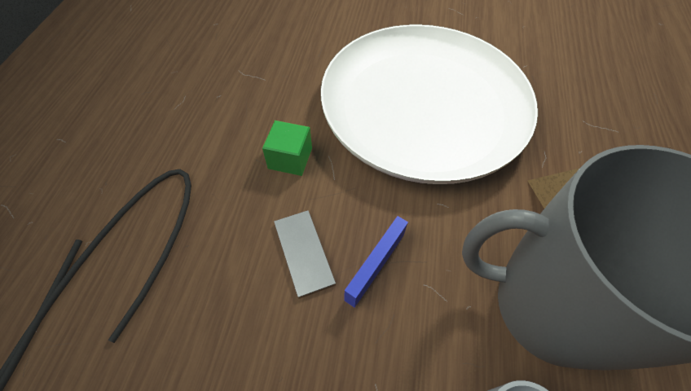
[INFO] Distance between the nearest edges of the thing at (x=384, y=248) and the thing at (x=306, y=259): 1.1 cm
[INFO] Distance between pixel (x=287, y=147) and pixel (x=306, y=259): 8.8 cm
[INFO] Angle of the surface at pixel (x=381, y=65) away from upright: 90°
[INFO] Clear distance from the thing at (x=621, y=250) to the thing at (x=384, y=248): 4.6 cm
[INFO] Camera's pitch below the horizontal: 59°
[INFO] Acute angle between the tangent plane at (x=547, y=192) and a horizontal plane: 90°
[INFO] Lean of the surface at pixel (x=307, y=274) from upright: 90°
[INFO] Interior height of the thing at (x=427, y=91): 1.9 cm
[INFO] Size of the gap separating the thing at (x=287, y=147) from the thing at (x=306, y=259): 3.6 cm
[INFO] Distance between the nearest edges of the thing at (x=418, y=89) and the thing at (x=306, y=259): 5.8 cm
